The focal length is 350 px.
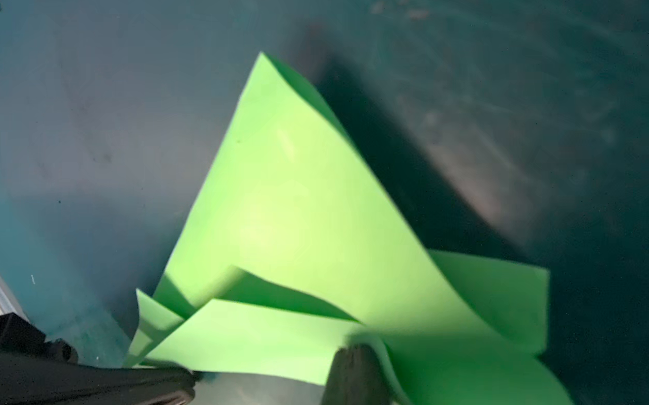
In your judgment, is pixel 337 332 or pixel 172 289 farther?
pixel 172 289

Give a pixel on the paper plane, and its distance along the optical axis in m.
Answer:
[293, 214], 0.093 m

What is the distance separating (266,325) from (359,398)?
0.144 ft

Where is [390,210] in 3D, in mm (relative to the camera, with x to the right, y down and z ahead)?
(15, 1, 76)

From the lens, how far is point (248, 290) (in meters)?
0.117

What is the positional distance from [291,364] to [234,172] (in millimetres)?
61

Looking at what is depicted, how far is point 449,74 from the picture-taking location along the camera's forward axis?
2.44 inches

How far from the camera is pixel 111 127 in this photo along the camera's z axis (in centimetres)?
15.0

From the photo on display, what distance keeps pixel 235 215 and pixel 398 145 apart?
56mm

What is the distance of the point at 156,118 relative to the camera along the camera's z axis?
126 millimetres

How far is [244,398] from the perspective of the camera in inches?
5.76

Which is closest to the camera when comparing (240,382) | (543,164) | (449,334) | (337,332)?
(543,164)

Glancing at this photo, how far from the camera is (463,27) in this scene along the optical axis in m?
0.058

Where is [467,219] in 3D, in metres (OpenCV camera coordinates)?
(0.029, 0.003, 0.069)

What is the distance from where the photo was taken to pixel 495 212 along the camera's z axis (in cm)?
6.5

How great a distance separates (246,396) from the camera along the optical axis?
145mm

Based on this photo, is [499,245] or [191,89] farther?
[191,89]

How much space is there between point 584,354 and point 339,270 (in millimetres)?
52
